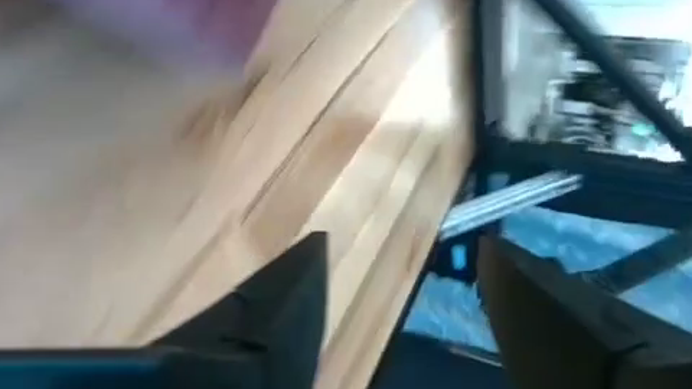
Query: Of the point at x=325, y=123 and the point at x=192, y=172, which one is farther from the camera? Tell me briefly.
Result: Looks like the point at x=325, y=123.
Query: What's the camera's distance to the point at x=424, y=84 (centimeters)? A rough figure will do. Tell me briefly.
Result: I'd estimate 35 centimetres.
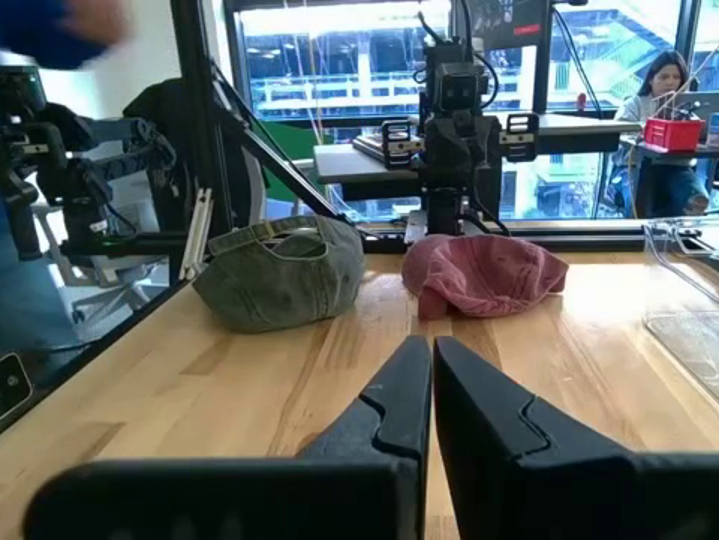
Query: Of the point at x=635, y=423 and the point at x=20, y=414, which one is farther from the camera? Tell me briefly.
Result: Looks like the point at x=20, y=414.
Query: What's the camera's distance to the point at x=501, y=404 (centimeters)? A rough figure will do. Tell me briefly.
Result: I'd estimate 7 centimetres.
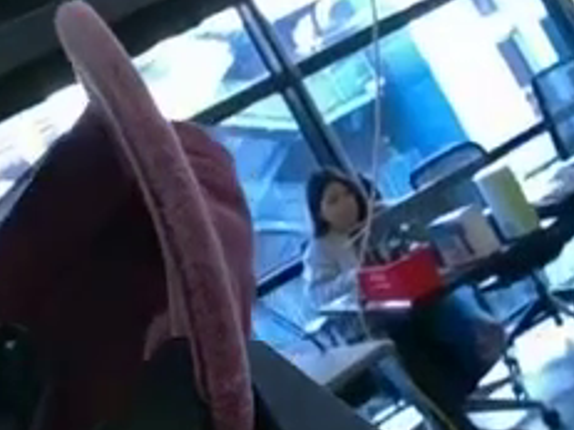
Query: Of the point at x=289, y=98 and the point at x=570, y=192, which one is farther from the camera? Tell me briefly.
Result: Looks like the point at x=289, y=98.
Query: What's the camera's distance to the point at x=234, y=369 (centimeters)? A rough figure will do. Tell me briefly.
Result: I'd estimate 8 centimetres.
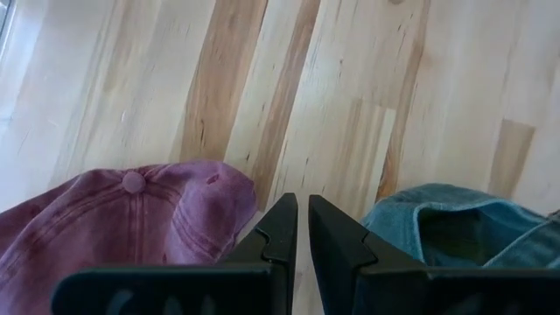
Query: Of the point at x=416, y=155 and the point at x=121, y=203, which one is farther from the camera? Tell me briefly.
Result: Looks like the point at x=416, y=155.
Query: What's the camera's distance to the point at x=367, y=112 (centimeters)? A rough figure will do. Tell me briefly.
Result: I'd estimate 25 centimetres.
